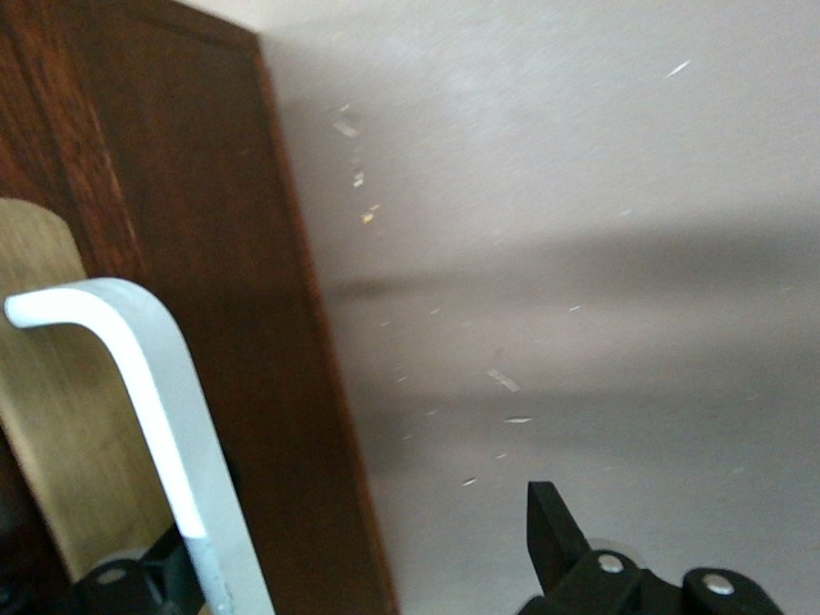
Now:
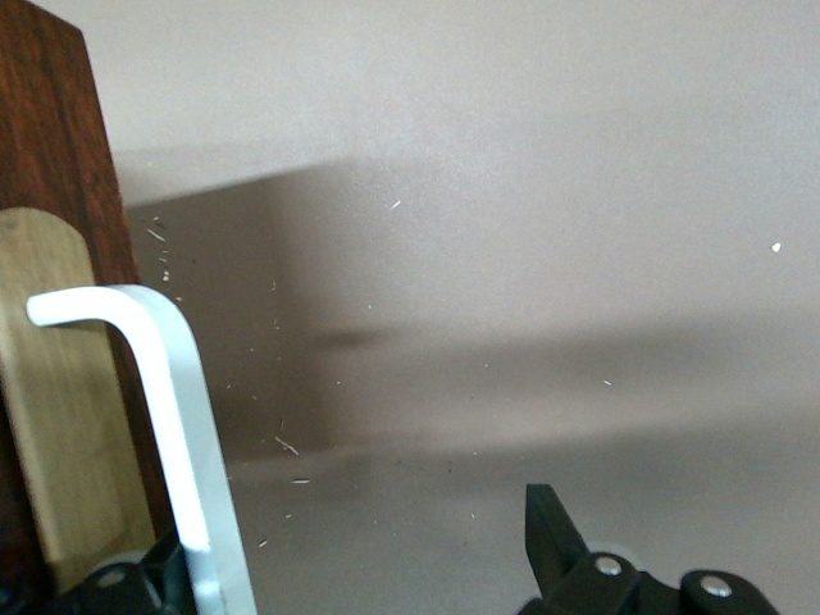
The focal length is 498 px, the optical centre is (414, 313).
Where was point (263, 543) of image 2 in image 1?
[470, 482]
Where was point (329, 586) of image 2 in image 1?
hidden
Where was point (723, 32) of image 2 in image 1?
out of view
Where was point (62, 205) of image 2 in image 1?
moved
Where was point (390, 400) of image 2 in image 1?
[645, 330]
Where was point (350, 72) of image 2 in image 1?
out of view
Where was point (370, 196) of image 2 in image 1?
[646, 54]
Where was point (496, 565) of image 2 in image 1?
[765, 528]
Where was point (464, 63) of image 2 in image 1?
out of view
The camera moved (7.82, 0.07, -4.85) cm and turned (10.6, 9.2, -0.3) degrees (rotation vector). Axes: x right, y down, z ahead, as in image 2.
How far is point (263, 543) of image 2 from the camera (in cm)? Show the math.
In image 1: (470, 482)
Lens distortion: small
Corrected for the turn = (470, 482) rotated by (-10.6, -9.2, 0.3) degrees = (390, 592)
Parallax in x = 390 − 263 = 127 px
Pixels from centre = 390 − 414 = -24 px
Depth = (focal length × move right − pixels from centre × move ahead) ÷ parallax = (498 × 7.82 − (-24) × (-4.85)) ÷ 127 = (3894.36 − 116.4) ÷ 127 = 3777.96 ÷ 127 = 29.7 cm
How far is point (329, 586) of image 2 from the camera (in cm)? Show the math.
In image 1: hidden, so can't triangulate
Depth ≈ 29.1 cm
